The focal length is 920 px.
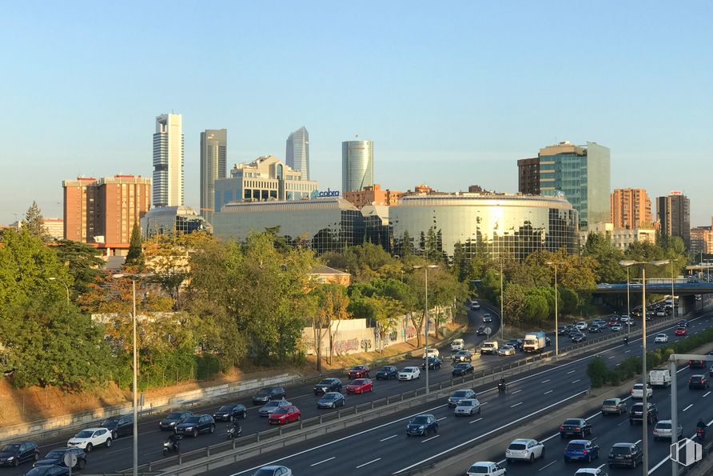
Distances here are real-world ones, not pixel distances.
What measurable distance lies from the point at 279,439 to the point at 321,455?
364cm

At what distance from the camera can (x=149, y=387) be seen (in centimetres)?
7962

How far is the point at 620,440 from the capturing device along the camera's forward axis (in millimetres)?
58875

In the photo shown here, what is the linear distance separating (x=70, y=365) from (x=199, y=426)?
14.7 metres

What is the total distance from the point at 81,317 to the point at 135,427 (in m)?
30.5

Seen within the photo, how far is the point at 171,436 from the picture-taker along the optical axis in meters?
55.7

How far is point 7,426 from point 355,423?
2418 cm

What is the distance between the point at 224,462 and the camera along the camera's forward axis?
170ft

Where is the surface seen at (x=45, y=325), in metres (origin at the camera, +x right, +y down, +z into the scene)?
(-24.56, 6.89, 72.88)

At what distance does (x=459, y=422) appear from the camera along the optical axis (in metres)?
66.9

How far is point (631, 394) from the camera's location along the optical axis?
76875 millimetres

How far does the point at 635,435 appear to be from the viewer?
2384 inches

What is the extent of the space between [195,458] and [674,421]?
2758 centimetres

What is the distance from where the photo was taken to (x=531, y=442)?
52.8 m

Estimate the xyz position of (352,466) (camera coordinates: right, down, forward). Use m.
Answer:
(-0.20, 12.65, 51.19)

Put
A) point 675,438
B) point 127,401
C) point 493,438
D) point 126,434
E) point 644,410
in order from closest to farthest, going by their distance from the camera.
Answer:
1. point 675,438
2. point 644,410
3. point 493,438
4. point 126,434
5. point 127,401

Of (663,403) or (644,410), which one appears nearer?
(644,410)

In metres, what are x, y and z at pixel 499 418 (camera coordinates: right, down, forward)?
(10.63, 13.32, 68.25)

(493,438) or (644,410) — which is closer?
(644,410)

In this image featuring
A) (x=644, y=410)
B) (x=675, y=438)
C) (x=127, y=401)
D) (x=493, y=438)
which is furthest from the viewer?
(x=127, y=401)

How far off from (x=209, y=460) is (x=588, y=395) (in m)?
36.9

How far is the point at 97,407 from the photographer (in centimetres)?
7262
